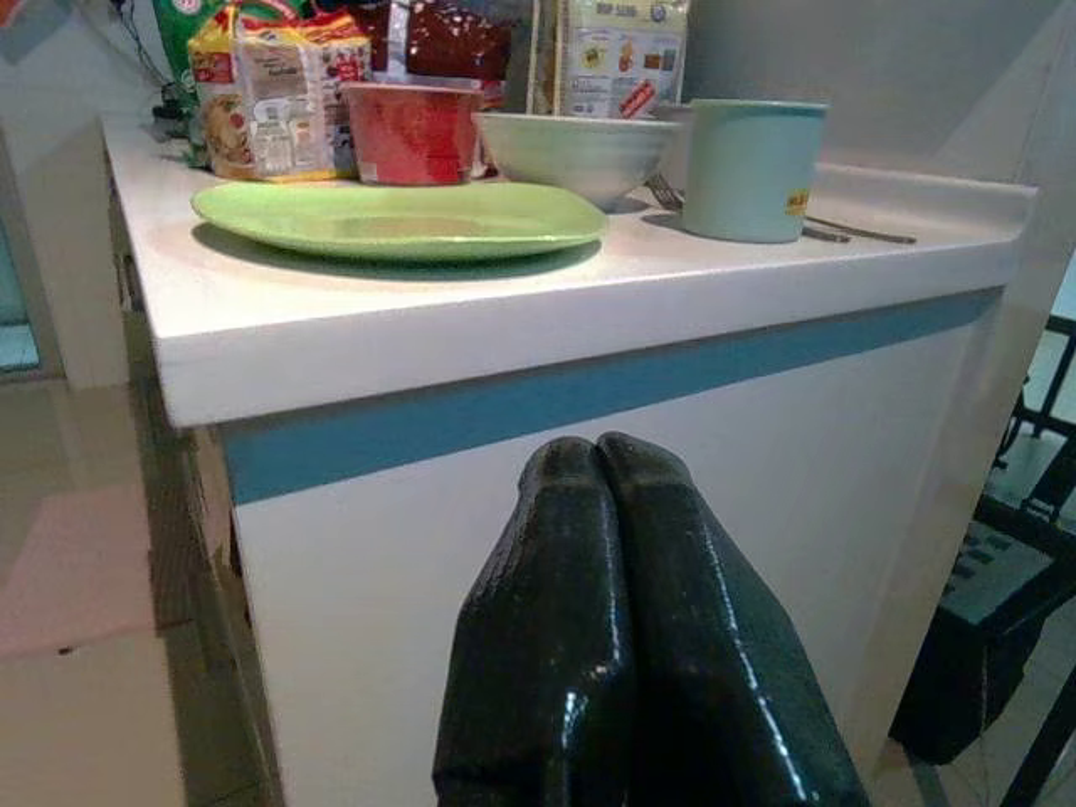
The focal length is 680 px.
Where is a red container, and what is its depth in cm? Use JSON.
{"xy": [412, 133], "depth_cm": 60.2}
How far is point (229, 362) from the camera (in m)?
0.236
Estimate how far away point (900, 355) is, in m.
0.522
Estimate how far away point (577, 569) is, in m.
0.065
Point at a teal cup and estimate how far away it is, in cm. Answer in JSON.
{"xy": [752, 147], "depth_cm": 41.7}
